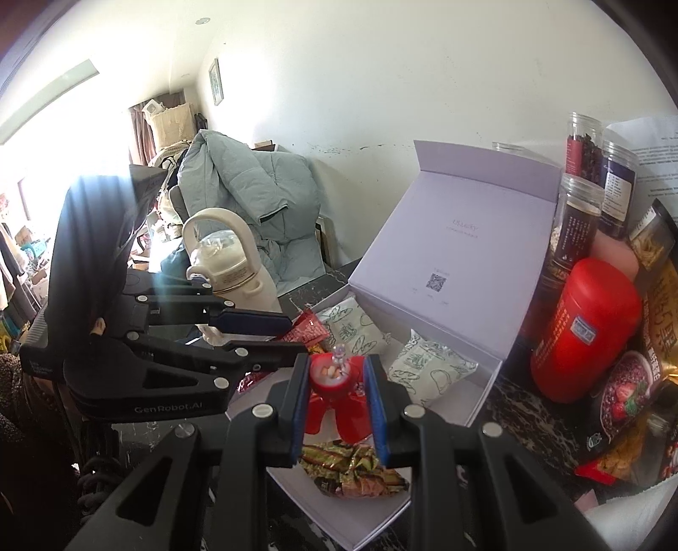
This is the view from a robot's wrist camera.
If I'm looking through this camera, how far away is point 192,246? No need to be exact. 280mm
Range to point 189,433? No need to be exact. 60mm
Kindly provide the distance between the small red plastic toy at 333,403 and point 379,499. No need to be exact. 161mm
